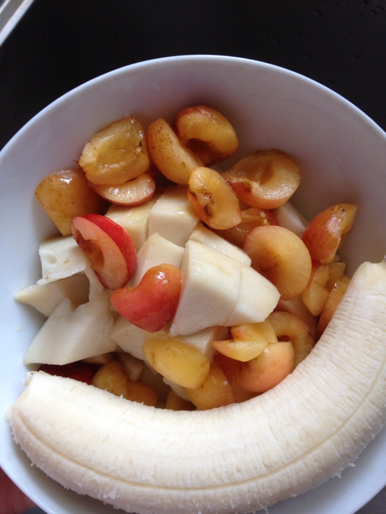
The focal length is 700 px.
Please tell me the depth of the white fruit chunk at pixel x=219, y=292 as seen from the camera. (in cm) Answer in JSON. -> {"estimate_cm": 22.0}
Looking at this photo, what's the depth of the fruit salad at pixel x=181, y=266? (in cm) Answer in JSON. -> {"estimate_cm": 22.8}
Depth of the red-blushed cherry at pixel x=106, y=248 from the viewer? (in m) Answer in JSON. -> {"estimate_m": 0.224}
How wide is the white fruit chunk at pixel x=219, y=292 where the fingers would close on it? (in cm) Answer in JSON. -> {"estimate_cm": 3.1}
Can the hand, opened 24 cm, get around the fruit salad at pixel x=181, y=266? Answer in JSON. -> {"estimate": true}
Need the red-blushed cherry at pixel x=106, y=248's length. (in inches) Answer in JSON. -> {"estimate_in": 1.0}
